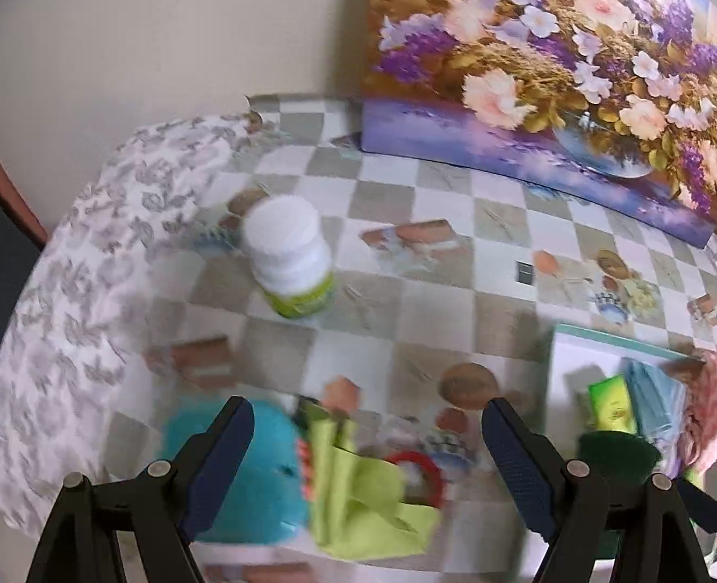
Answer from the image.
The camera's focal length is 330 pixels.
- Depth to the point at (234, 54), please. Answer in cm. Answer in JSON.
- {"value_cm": 39.1}
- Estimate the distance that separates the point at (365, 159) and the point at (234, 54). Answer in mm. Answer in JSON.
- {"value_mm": 291}
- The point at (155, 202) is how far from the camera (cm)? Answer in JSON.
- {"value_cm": 37.2}
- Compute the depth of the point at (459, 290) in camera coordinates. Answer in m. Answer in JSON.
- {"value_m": 0.294}
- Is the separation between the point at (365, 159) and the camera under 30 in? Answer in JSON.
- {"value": true}
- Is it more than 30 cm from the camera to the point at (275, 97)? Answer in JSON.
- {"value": true}
